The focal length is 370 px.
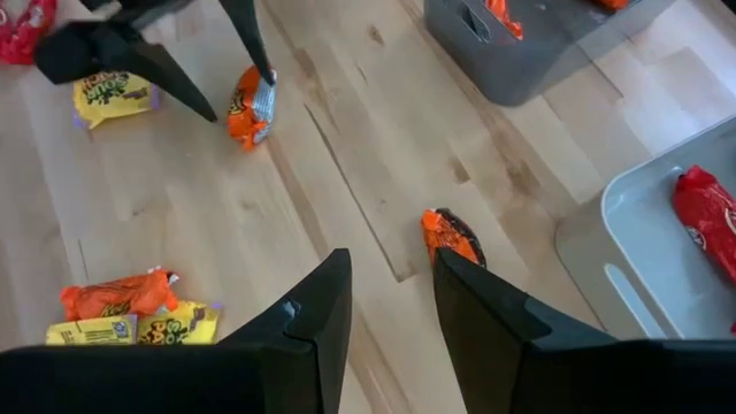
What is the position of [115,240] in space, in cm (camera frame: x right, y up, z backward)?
(-19.6, -2.9, -29.1)

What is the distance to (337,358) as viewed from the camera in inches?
2.96

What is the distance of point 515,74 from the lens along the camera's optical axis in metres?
0.26

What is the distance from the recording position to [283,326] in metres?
0.06

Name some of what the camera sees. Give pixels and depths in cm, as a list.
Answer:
- small orange packet [452,237]: 26.2 cm

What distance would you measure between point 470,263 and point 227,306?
8.93 inches

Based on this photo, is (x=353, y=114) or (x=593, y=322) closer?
(x=593, y=322)

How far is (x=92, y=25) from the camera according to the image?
0.824ft

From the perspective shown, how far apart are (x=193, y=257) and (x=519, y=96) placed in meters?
0.28

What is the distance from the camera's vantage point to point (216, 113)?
12.48 inches

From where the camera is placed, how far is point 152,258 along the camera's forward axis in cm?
28.6

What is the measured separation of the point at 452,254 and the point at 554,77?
0.781 ft

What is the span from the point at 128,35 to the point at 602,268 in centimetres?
34.0

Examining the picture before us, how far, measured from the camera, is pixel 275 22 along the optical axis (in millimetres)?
339

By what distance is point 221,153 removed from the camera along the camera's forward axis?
0.31m

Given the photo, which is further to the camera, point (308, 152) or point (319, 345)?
point (308, 152)

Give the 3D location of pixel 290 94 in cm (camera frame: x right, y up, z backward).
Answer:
(-6.4, 9.3, -31.7)

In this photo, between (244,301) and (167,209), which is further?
(167,209)
